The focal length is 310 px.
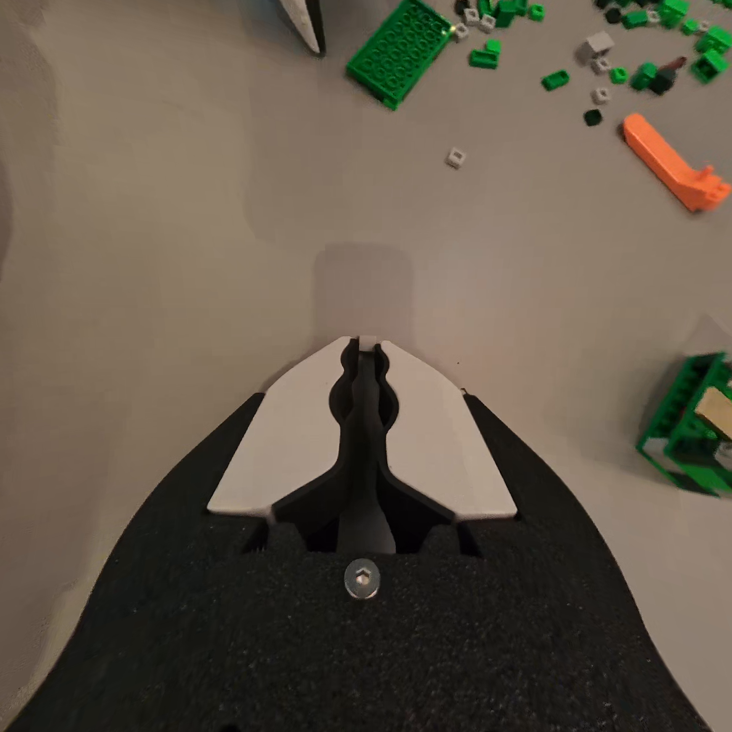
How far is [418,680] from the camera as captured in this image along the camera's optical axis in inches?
1.56

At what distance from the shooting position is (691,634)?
0.15 metres

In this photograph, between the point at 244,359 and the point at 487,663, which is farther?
the point at 244,359

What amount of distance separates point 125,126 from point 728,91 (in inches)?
14.52

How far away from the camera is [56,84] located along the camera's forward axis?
14.5 cm

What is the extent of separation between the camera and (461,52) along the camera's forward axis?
0.18m

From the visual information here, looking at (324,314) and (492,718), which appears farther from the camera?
(324,314)

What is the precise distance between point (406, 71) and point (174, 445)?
0.735 ft

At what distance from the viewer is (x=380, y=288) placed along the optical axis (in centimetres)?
15.3

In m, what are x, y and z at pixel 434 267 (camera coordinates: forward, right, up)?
(0.158, 0.035, 0.051)

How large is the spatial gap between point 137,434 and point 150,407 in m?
0.01

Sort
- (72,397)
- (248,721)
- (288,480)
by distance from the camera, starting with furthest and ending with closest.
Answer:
1. (72,397)
2. (288,480)
3. (248,721)

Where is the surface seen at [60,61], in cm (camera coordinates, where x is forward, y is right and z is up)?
(14.7, -14.6, 14.6)

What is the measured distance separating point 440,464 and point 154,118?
0.20 meters

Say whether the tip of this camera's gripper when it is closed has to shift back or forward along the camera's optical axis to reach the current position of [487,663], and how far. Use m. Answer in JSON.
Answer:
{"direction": "back", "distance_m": 0.102}

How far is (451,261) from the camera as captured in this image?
16.0cm

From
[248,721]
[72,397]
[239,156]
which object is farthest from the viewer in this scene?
[239,156]

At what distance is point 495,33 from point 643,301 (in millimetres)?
183

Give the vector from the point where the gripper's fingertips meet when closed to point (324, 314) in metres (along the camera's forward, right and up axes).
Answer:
(0.003, -0.020, 0.015)

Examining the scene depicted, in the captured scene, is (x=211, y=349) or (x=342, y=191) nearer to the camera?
(x=211, y=349)

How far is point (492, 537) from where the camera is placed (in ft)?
0.19

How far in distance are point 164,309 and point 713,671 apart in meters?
0.30

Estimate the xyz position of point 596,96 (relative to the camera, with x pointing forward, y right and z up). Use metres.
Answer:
(0.186, 0.140, 0.164)

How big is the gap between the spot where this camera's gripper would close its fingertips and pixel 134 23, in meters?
0.20

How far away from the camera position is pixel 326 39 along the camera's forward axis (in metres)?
0.17

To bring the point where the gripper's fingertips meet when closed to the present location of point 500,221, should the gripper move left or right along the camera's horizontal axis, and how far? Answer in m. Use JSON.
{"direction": "right", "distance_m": 0.073}

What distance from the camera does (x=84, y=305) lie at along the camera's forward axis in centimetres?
13.3
